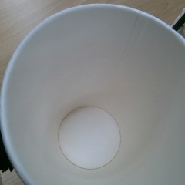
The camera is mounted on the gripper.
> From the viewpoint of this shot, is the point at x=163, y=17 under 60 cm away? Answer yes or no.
yes
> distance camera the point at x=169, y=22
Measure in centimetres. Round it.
about 27 cm
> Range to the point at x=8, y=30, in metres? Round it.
about 0.20 m
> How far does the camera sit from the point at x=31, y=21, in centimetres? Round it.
about 22 cm
